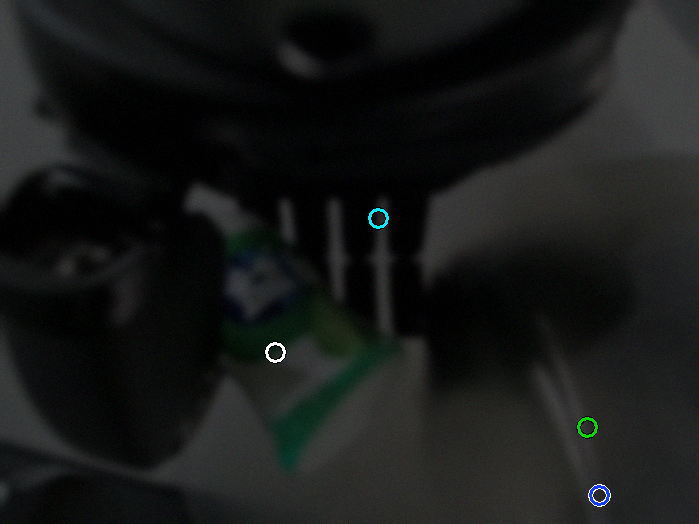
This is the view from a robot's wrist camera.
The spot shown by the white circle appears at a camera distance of 78 millimetres.
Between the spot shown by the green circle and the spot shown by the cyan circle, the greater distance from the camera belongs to the spot shown by the cyan circle.
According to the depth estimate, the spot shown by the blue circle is 70 millimetres from the camera.
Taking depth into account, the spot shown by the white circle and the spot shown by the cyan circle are 50 millimetres apart.
